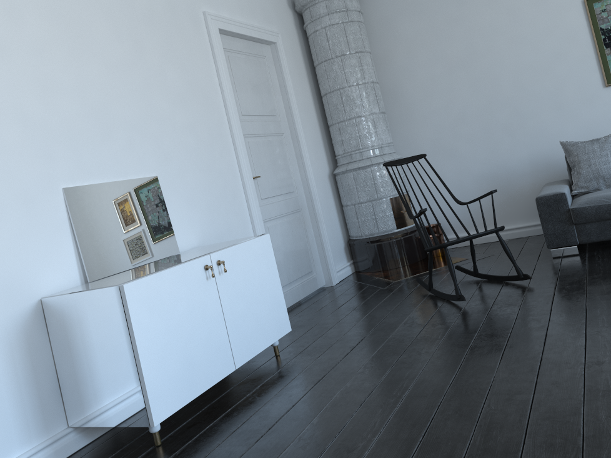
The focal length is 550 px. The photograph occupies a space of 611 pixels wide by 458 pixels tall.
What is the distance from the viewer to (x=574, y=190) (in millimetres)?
4480

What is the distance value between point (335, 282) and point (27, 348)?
3.09 m

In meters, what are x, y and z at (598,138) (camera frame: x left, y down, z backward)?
(-2.46, -0.76, -4.56)

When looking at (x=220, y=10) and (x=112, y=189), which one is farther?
(x=220, y=10)

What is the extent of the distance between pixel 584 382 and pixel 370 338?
1.36m

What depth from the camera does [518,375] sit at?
236 cm

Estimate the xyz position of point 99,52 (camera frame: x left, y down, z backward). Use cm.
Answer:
(123, -104, -317)

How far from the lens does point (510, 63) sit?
513cm

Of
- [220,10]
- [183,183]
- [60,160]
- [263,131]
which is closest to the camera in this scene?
[60,160]

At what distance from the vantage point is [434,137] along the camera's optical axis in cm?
560

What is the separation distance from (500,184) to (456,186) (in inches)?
17.0

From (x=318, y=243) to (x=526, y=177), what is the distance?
2.11m

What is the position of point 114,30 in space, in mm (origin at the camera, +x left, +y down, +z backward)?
(1188, -1223, -3300)

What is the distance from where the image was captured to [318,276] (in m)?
5.16

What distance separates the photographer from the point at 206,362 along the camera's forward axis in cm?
276

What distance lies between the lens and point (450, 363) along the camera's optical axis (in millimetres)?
2663

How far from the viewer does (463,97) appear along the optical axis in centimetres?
539

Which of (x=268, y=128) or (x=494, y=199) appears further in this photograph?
(x=494, y=199)

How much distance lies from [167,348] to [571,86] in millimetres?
4293

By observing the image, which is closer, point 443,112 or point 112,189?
point 112,189

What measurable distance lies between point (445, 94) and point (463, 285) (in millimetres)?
2265

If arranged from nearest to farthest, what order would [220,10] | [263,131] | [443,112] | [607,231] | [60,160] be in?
[60,160] → [607,231] → [220,10] → [263,131] → [443,112]

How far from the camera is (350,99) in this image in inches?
208
